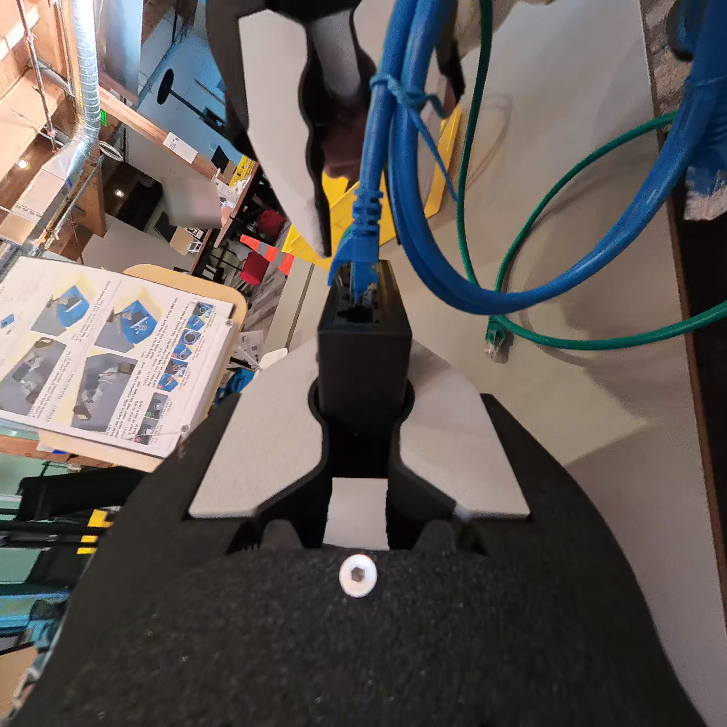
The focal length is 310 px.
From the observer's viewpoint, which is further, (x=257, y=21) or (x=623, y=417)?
(x=623, y=417)

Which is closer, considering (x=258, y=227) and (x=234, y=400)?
(x=234, y=400)

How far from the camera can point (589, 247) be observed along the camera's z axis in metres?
0.226

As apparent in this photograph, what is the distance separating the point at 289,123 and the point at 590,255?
128 millimetres

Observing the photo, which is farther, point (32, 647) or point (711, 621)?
point (32, 647)

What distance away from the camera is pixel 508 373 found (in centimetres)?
23.9

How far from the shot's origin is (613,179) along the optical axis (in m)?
0.230

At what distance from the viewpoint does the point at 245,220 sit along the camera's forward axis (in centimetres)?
490.3

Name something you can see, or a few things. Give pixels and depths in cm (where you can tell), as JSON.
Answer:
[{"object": "instruction sheet", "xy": [110, 354], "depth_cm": 51.4}, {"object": "grey table", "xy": [570, 393], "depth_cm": 19.9}, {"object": "black switch", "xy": [364, 354], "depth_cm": 7.7}, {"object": "yellow bin", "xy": [339, 210], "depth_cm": 41.9}, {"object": "blue cord", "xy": [364, 244]}]

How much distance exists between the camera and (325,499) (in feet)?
0.250

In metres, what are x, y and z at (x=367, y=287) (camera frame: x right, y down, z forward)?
(0.001, -0.022, 0.089)

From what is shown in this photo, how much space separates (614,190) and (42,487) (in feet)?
6.050

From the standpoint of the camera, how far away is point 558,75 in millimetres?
315

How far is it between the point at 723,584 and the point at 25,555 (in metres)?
5.513

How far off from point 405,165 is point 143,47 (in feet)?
25.446

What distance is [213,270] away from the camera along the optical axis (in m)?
4.841

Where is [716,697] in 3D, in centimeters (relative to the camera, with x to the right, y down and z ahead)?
(13.9, 13.1, 12.0)

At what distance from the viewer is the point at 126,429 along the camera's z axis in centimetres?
48.8
